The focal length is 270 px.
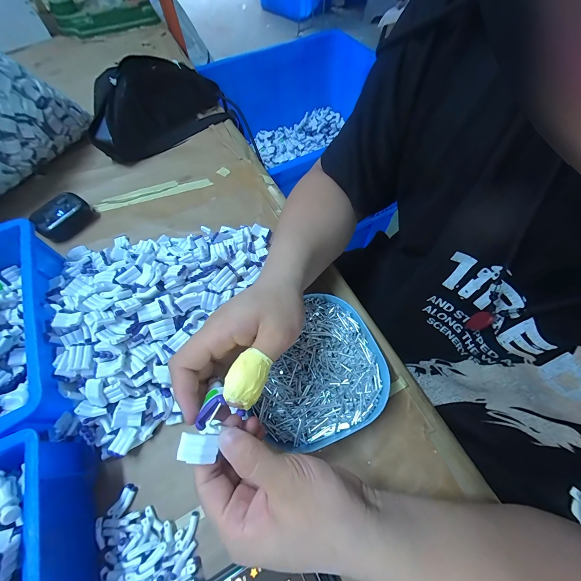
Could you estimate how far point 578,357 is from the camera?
180 millimetres

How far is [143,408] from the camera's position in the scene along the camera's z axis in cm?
25.2

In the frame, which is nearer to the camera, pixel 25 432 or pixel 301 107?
pixel 25 432

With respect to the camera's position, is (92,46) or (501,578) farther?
(92,46)

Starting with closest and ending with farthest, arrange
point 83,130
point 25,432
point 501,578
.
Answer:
1. point 501,578
2. point 25,432
3. point 83,130

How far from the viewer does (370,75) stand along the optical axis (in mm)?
261

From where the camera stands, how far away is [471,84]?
182 millimetres

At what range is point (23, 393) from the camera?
27.9 cm

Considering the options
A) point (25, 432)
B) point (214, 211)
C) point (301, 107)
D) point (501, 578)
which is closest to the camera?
point (501, 578)

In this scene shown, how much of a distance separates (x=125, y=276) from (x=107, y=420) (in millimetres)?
142

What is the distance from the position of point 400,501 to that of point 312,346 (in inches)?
5.52

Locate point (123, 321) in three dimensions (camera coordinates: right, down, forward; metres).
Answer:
(-0.172, 0.032, 0.276)

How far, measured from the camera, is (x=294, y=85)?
34.97 inches

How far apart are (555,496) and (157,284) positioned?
483 mm

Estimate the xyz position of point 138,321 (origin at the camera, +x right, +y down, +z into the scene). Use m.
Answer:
(-0.158, 0.032, 0.278)

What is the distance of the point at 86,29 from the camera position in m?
0.767

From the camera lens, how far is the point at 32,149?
1.383 ft

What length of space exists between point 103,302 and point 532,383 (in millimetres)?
403

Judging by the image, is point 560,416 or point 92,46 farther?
point 92,46

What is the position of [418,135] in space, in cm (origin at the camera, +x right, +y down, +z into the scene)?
(10.9, -13.2, 22.8)

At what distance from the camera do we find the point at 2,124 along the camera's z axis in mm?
376

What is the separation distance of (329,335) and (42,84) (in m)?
0.603

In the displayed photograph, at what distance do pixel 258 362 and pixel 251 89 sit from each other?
2.959 feet
